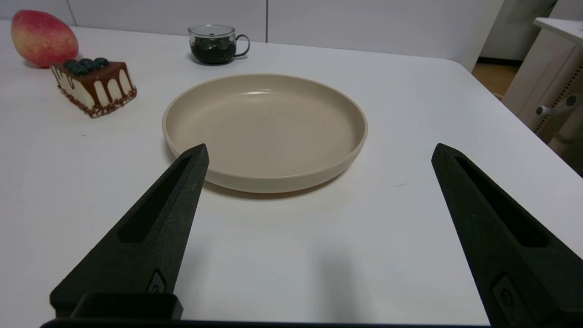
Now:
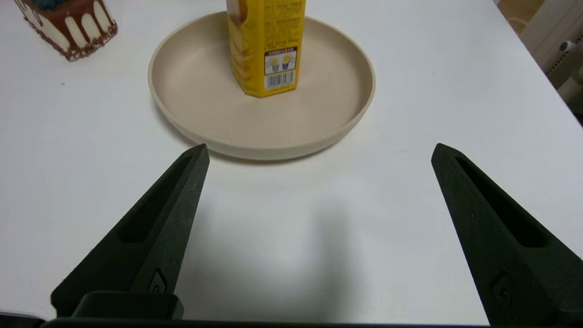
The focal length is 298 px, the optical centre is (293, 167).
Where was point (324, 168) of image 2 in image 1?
[325, 201]
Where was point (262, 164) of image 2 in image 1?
[265, 198]
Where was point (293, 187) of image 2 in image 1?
[295, 218]
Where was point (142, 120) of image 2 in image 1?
[153, 163]
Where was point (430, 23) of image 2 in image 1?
[413, 84]
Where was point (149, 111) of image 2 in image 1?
[160, 156]
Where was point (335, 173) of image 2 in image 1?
[336, 205]
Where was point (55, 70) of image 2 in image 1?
[78, 125]
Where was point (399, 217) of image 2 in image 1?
[402, 243]
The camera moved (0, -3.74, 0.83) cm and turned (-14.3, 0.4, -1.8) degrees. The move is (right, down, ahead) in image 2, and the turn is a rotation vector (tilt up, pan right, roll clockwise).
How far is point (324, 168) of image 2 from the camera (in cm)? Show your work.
In image 1: (325, 201)
Lens distortion: small
With the camera's turn undone = (325, 201) rotated by (14.3, -0.4, 1.8) degrees = (323, 127)
Disparity in y = 127 - 168 = -41 px
Pixels from centre = 127 - 167 = -40 px
Depth = (focal length * move down - pixels from centre * move ahead) / disparity = (298 * (-3.74) - (-40) * 0.83) / (-41) = (-1114.52 - (-33.2)) / (-41) = -1081.32 / (-41) = 26.4 cm
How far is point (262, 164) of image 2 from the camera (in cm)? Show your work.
In image 1: (265, 198)
Lens distortion: small
With the camera's turn undone = (265, 198) rotated by (14.3, -0.4, 1.8) degrees = (263, 122)
Disparity in y = 122 - 164 = -42 px
Pixels from centre = 122 - 167 = -45 px
Depth = (focal length * move down - pixels from centre * move ahead) / disparity = (298 * (-3.74) - (-45) * 0.83) / (-42) = (-1114.52 - (-37.35)) / (-42) = -1077.17 / (-42) = 25.6 cm
